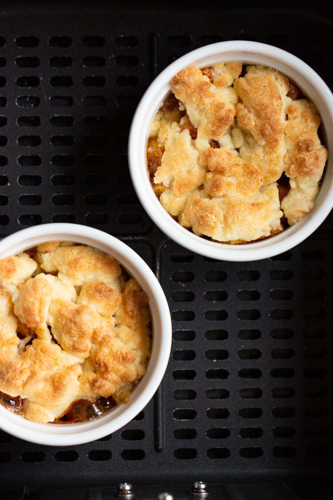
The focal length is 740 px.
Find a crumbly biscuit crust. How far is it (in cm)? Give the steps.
Pixel: (237, 152)
Edge pixels: (221, 63), (252, 240)
Apparent span = √((252 - 221)² + (240 - 63)²) = 180 px
Real span ≈ 7.6 cm
Depth = focal length × real span / apparent span = 740 × 7.6 / 180 = 31.2 cm
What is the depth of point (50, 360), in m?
0.30
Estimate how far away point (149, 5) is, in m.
0.34
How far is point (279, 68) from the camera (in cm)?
31.5
